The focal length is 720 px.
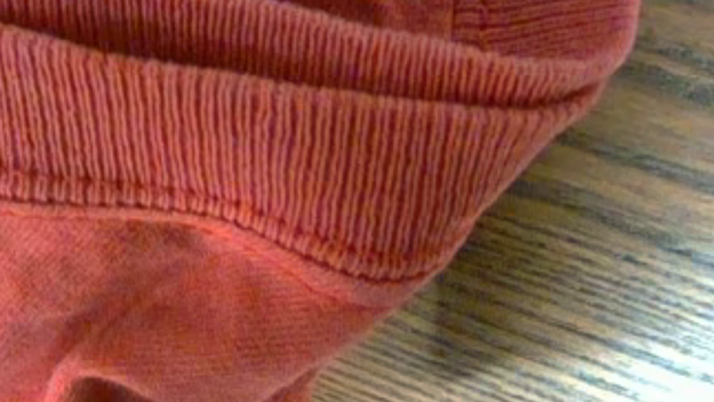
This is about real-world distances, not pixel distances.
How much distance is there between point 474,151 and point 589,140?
0.022m

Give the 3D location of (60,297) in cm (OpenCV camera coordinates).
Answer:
(-4.3, 1.4, 10.2)

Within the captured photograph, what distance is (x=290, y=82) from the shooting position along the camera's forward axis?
0.276 feet

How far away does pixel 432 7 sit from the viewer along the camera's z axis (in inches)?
3.66

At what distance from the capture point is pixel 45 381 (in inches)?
4.32

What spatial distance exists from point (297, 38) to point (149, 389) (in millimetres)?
55

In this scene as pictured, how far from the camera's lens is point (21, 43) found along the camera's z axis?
0.083 metres

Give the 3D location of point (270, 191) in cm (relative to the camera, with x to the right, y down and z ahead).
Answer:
(-1.1, -0.1, 8.8)

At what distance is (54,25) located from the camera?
0.086 meters

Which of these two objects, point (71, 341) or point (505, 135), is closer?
point (505, 135)

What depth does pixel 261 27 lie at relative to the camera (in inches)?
3.30

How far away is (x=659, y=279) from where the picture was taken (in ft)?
0.334

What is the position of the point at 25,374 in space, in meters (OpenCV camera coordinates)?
(-0.052, 0.027, 0.109)

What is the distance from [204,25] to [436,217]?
0.037 metres

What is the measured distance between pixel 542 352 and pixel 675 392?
0.061 ft

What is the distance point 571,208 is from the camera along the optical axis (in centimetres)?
10.2

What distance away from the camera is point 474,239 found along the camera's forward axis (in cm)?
10.6
